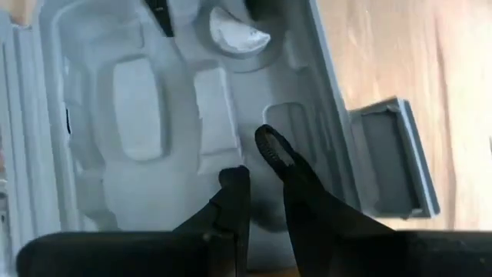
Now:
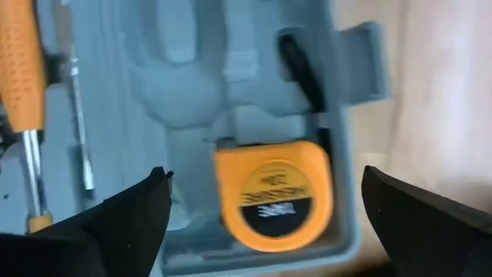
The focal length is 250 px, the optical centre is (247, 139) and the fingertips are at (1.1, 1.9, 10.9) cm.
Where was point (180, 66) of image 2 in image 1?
[147, 162]
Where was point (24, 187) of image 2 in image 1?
out of view
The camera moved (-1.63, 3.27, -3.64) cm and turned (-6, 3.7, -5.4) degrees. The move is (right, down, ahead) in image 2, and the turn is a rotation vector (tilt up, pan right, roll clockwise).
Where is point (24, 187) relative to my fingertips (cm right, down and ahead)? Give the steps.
In image 1: out of view, so can't triangulate
Depth by eye ≈ 13.3 cm
Right of the camera = (x - centre x) * depth / focal length = (24 - 247) * 13.3 / 250 = -11.9 cm
Down from the camera = (y - centre y) * depth / focal length = (187 - 139) * 13.3 / 250 = 2.6 cm
Offset = (right, down, depth) - fingertips = (-11.9, 2.6, 13.3) - (1.1, 1.9, 10.9) = (-13.0, 0.7, 2.4) cm
If I closed now, would that point be between the fingertips? no
